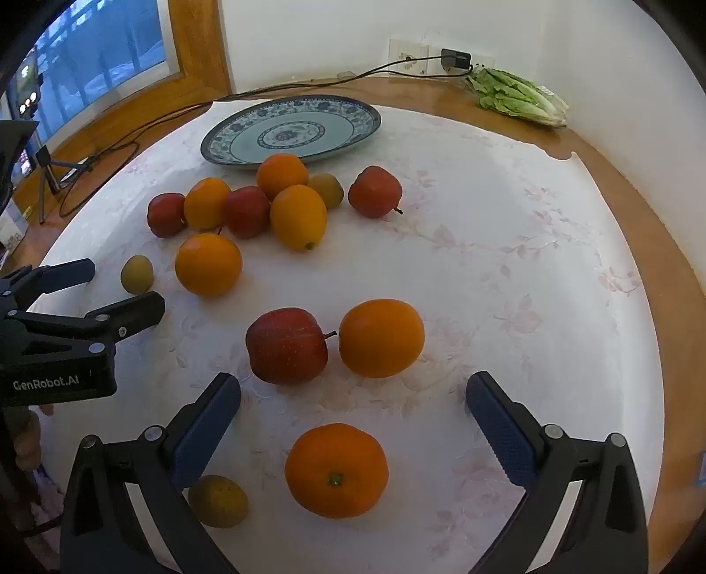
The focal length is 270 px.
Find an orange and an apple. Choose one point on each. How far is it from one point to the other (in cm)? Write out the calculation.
Orange: at (382, 338), depth ≈ 9.8 cm
Apple: at (287, 345), depth ≈ 9.5 cm
Gap across the image ≈ 3.4 cm
Depth gap = 9.8 - 9.5 = 0.3 cm
Straight-line distance = √(gap across the image² + depth gap²) = √(3.4² + 0.3²) = 3.4 cm
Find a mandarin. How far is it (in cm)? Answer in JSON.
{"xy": [336, 470], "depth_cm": 7.1}
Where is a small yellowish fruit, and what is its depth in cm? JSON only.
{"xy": [219, 501], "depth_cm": 7.2}
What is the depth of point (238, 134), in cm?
23.7
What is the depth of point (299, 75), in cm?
41.8
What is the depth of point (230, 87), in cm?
39.1
